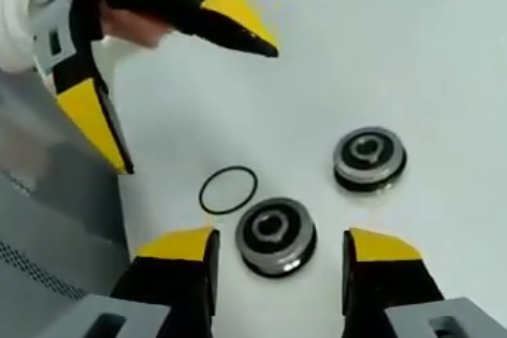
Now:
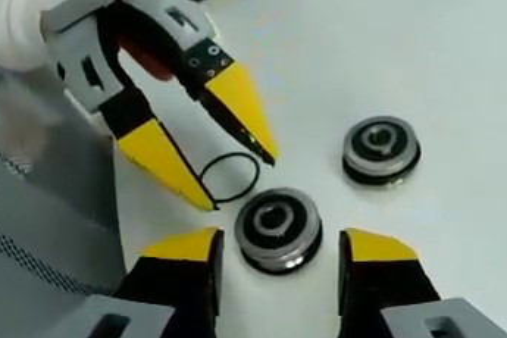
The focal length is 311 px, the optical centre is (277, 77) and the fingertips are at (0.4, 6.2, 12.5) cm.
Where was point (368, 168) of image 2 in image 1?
[356, 176]
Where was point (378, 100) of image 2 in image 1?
[368, 109]
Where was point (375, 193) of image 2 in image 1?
[365, 199]
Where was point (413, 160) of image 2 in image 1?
[400, 167]
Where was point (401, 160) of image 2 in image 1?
[388, 168]
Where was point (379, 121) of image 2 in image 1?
[367, 132]
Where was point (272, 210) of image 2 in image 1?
[268, 219]
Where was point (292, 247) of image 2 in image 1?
[289, 251]
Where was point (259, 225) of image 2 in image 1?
[257, 232]
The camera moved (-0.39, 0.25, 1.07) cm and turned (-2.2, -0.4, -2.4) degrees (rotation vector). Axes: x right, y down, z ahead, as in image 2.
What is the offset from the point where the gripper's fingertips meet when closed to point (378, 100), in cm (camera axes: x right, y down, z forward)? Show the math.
In image 1: (368, 109)
Lens distortion: small
With the camera's turn undone = (368, 109) rotated by (2.2, 0.4, 2.4) degrees = (369, 101)
Disparity in x = 369 - 378 = -9 px, too small to triangulate
Estimated depth ~ 21.6 cm
Right of the camera ~ 7.3 cm
Down from the camera ~ 1.6 cm
Offset = (right, down, depth) - fingertips = (7.3, 1.6, 21.6) - (0.4, 6.2, 12.5) = (6.9, -4.6, 9.1) cm
Is that point where the fingertips would close? no
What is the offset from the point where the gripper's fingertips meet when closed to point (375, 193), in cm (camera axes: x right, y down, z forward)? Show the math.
In image 1: (365, 199)
Lens distortion: large, but it mostly cancels out here
With the camera's turn undone = (365, 199) rotated by (2.2, 0.4, 2.4) degrees = (361, 189)
Disparity in x = 361 - 375 = -14 px
Pixels from centre = 361 - 277 = 84 px
Depth = (focal length * move right - pixels from centre * move ahead) / disparity = (311 * (-0.39) - 84 * 1.07) / (-14) = (-121.29 - 89.88) / (-14) = -211.17 / (-14) = 15.1 cm
Right of the camera ~ 5.2 cm
Down from the camera ~ 6.1 cm
Offset = (right, down, depth) - fingertips = (5.2, 6.1, 15.1) - (0.4, 6.2, 12.5) = (4.8, -0.1, 2.6) cm
Is that point where the fingertips would close? no
